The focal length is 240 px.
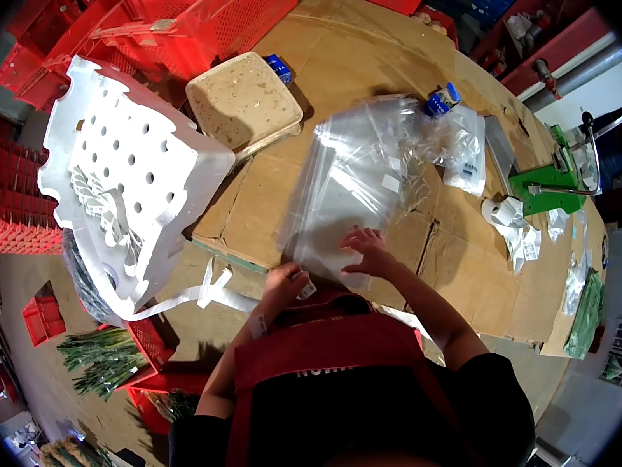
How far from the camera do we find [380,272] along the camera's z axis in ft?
1.567

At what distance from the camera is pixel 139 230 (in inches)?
19.63

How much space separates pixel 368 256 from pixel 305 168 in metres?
0.257

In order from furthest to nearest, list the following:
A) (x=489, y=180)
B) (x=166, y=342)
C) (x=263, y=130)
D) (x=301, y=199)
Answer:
(x=166, y=342), (x=489, y=180), (x=301, y=199), (x=263, y=130)

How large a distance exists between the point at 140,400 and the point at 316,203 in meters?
1.633

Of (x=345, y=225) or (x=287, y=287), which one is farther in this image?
(x=345, y=225)

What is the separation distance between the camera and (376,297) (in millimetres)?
564

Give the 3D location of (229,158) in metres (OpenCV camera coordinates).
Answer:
(-0.156, -0.143, 0.422)

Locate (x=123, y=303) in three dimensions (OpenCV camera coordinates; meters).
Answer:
(-0.429, 0.161, 0.405)

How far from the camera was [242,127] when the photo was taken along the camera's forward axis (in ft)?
1.582

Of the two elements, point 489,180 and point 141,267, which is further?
point 489,180

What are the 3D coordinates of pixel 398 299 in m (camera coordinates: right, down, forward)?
(0.222, 0.168, 0.566)

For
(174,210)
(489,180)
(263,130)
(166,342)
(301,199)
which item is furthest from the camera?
(166,342)

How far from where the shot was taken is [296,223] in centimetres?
56.1

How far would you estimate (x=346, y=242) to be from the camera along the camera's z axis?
53.4cm

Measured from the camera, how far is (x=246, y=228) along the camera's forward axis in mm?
549

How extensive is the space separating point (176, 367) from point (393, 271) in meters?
1.645

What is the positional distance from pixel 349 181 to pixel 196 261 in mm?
1173

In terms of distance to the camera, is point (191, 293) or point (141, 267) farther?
point (191, 293)

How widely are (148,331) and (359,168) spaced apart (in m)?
1.524

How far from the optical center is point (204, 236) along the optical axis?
0.542 metres

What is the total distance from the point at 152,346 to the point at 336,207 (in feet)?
4.615

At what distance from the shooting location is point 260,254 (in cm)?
54.4
